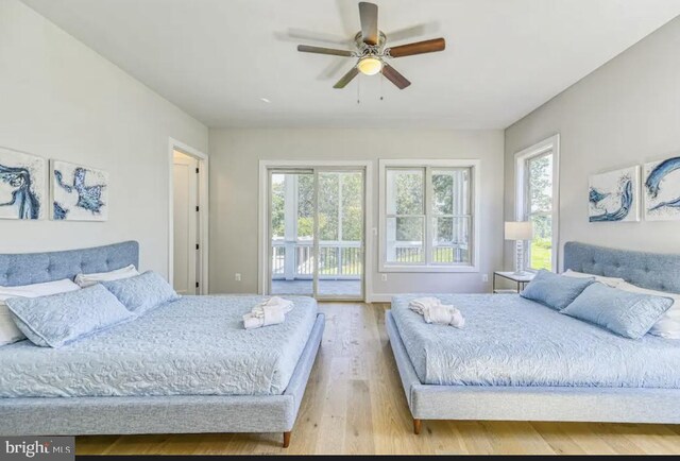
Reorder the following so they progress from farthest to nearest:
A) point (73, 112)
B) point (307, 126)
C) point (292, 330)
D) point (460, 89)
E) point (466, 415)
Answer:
point (307, 126) → point (460, 89) → point (73, 112) → point (292, 330) → point (466, 415)

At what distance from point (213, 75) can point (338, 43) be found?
1446mm

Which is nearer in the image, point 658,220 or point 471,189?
point 658,220

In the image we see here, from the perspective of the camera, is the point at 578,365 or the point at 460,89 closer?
the point at 578,365

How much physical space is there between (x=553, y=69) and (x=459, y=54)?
1.05m

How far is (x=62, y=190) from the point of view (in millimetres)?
2389

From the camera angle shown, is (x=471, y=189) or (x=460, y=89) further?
(x=471, y=189)

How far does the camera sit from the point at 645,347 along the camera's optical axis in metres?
1.79

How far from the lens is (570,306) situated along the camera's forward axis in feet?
8.07

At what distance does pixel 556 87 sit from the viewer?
334 centimetres

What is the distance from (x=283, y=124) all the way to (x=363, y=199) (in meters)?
1.71

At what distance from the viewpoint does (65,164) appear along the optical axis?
242 centimetres

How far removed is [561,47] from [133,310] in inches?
165

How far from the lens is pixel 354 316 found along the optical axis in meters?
4.12

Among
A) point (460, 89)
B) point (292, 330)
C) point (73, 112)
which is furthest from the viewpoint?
point (460, 89)

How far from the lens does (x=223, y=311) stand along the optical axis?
8.34 ft

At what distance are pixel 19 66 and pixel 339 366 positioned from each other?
10.8ft

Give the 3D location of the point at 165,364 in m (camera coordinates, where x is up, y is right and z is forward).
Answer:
(-0.75, -0.97, 1.67)

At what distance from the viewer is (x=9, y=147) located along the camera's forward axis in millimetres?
2041

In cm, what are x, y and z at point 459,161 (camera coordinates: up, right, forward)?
(110, 191, 480)

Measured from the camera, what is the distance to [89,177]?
2654mm

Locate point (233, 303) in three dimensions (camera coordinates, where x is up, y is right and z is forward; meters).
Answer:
(-0.68, -0.99, 2.78)

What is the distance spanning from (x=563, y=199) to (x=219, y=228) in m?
4.73
